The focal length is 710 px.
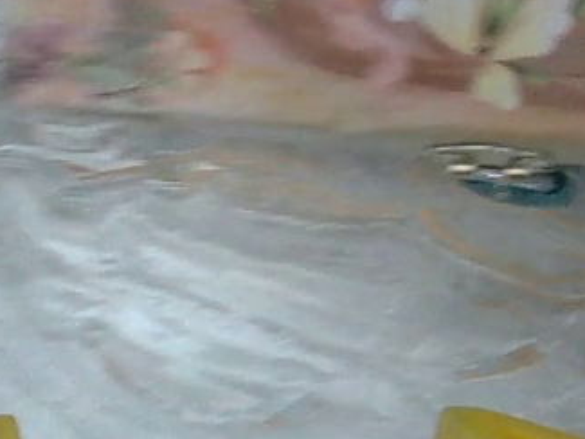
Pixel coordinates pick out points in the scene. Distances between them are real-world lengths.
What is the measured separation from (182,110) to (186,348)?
0.403 feet

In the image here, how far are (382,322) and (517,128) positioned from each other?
0.110 metres

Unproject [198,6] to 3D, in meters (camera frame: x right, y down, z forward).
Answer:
(-0.021, -0.048, 0.153)

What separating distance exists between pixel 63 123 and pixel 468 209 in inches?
6.28

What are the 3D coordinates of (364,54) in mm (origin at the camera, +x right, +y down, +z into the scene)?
(14, -33, 139)

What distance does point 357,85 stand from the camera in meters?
0.140

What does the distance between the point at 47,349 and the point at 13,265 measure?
3.9 cm

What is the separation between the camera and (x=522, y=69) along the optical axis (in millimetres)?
128

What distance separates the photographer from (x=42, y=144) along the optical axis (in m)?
0.279

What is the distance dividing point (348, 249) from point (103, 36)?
0.348ft

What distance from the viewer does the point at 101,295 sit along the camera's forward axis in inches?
10.57

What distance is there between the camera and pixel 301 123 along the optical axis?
0.145 meters

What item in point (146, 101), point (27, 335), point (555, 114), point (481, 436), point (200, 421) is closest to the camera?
point (481, 436)

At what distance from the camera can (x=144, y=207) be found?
260 mm

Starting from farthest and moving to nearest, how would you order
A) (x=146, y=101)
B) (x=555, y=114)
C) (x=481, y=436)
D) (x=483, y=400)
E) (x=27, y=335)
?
(x=27, y=335) > (x=483, y=400) > (x=146, y=101) > (x=555, y=114) > (x=481, y=436)

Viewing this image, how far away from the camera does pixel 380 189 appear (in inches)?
8.90

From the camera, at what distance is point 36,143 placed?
28.0 cm

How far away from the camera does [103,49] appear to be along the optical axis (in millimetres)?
163

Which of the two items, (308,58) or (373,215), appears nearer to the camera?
(308,58)

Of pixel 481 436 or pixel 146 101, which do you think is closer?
pixel 481 436

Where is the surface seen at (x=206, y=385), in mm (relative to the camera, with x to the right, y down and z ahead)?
(-31, 59, 251)

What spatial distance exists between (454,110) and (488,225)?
0.088m

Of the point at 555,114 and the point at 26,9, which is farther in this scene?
the point at 26,9
